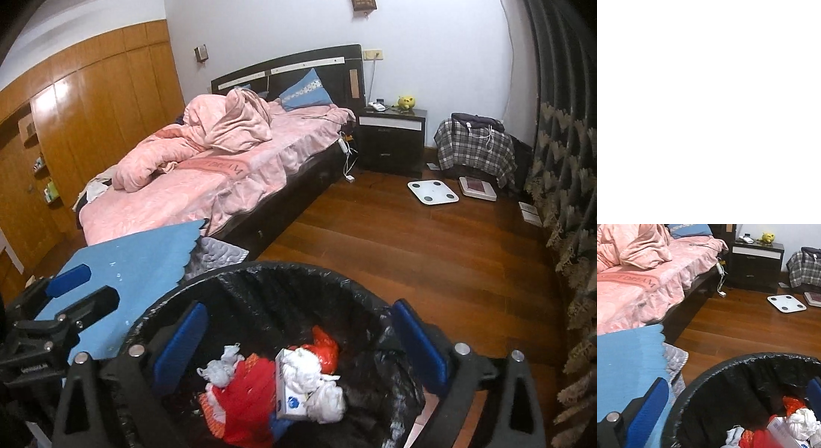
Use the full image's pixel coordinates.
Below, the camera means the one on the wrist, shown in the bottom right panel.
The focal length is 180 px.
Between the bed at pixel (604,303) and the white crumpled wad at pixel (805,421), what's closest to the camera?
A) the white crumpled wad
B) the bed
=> A)
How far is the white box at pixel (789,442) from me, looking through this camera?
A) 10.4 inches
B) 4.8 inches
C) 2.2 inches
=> A)
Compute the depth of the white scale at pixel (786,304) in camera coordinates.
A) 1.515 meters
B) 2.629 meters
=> A)
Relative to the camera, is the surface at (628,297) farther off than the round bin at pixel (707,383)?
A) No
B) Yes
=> B)
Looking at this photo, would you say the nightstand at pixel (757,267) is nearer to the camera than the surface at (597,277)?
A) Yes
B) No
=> B)
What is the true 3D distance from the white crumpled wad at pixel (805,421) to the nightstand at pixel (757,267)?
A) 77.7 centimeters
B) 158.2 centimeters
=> B)
